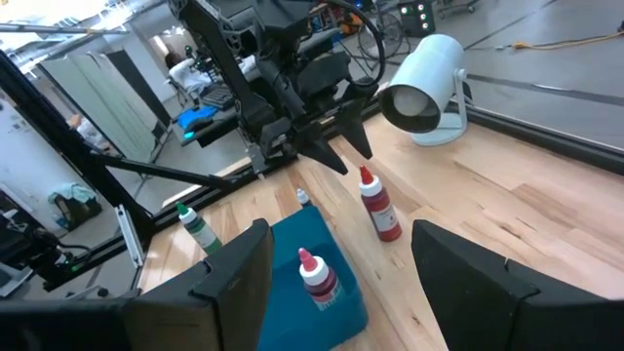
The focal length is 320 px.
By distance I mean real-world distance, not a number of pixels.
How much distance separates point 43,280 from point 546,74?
3011 millimetres

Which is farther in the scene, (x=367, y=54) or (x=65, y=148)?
(x=367, y=54)

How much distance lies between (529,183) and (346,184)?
292mm

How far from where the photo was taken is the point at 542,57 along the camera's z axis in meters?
2.547

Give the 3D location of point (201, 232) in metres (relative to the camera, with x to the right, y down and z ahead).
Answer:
(-0.205, 0.100, 0.579)

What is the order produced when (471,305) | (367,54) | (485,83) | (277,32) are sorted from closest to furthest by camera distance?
1. (471,305)
2. (277,32)
3. (485,83)
4. (367,54)

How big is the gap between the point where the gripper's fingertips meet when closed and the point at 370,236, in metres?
0.374

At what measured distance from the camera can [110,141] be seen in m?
3.837

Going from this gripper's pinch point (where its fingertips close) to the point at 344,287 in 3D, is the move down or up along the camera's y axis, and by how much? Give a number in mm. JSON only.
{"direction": "down", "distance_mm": 103}

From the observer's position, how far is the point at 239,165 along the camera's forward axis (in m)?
0.906

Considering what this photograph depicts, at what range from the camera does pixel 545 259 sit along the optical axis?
1.089ft

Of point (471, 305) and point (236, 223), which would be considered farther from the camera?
point (236, 223)

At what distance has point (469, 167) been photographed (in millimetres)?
499

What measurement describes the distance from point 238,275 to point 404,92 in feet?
1.726

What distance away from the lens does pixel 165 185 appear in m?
3.286

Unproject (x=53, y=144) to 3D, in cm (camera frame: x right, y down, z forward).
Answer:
(-53.1, -6.8, 64.1)

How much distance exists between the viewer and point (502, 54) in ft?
9.472

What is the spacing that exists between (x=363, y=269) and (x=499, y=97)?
2.445 meters

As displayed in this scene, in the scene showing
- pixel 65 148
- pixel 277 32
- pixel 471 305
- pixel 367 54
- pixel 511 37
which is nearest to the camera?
pixel 471 305

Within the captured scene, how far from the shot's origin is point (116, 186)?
28.30 inches

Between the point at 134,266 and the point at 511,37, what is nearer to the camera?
the point at 134,266

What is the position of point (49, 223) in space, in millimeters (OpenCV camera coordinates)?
(-3021, 525, 3592)

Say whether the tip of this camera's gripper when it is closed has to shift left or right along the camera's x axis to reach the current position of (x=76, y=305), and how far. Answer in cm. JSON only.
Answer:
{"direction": "left", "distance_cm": 3.7}

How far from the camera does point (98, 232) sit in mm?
3246

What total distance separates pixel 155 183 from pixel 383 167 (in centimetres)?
340.5

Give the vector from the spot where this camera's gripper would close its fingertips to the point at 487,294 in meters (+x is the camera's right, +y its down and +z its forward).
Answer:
(0.027, 0.007, -0.042)

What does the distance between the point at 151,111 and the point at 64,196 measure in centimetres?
171.9
